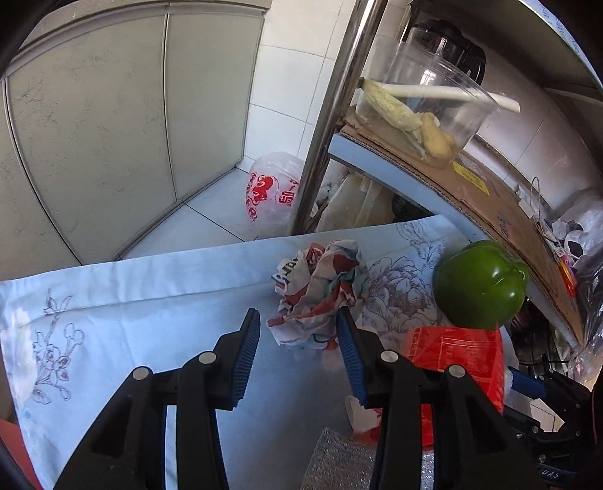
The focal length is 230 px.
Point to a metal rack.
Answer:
(332, 124)

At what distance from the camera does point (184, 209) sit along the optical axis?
2.535 ft

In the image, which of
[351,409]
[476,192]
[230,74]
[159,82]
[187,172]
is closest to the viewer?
[351,409]

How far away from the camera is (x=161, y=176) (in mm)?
584

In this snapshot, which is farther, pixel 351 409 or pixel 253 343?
pixel 351 409

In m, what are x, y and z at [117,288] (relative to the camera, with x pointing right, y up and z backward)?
(-0.123, -0.022, -0.120)

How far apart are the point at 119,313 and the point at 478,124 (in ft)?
1.647

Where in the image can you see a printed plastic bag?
(271, 192)

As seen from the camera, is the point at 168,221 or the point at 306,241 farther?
the point at 168,221

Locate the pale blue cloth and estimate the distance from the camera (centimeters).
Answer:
(151, 302), 12.5 centimeters

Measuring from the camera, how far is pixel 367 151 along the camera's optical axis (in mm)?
282

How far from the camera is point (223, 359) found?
0.078 meters

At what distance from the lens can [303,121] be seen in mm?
703

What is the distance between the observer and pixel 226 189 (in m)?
0.882

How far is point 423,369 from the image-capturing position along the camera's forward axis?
0.241 feet

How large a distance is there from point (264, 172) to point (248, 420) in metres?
0.730

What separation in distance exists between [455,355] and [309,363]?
0.094 metres

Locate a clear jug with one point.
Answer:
(430, 102)

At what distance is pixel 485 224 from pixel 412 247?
17.3cm

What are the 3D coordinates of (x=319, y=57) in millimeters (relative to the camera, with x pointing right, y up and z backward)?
(59, 595, -510)

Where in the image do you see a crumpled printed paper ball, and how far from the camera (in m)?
[320, 290], 0.117 m

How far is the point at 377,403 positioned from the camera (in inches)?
2.54
